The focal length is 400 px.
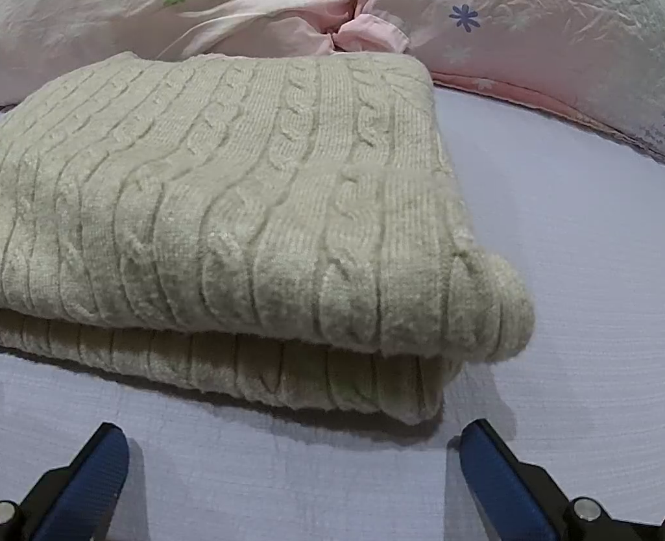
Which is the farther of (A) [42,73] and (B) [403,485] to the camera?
(A) [42,73]

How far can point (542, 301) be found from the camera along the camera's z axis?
15.7cm

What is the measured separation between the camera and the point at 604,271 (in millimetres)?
176

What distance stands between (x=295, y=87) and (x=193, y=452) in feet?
0.485

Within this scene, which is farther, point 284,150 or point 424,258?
point 284,150

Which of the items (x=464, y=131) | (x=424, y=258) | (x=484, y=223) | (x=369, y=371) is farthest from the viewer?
(x=464, y=131)

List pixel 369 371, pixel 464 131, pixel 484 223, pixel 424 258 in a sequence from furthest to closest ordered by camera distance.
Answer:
pixel 464 131 → pixel 484 223 → pixel 369 371 → pixel 424 258

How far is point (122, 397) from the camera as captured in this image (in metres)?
0.115

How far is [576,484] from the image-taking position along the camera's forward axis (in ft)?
0.339

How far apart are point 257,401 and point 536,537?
0.088m

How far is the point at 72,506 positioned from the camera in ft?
0.214

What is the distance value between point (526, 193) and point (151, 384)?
0.215 metres

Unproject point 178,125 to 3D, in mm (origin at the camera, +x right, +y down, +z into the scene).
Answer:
(-57, -56, 136)

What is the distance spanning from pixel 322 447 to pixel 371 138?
10.2 centimetres

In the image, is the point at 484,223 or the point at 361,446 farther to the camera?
the point at 484,223

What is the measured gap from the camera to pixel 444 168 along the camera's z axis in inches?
4.92

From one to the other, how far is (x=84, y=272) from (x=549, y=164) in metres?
0.278

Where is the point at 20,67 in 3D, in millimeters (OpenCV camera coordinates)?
(-294, -214, 264)

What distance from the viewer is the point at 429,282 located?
3.30 inches

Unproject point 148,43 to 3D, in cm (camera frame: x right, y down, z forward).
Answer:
(-15.0, -20.1, 27.8)

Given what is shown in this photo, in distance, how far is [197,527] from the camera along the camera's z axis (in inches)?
3.54

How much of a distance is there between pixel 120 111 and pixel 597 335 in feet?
0.742

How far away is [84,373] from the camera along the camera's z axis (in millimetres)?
119
